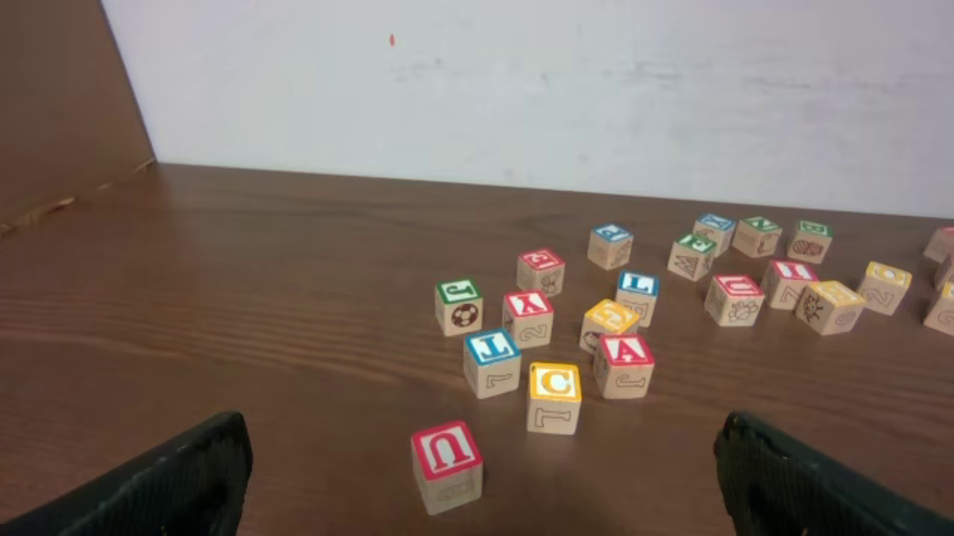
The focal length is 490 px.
- sideways alignment to the blue-lettered wooden cube at (611,238): right 0.12 meters
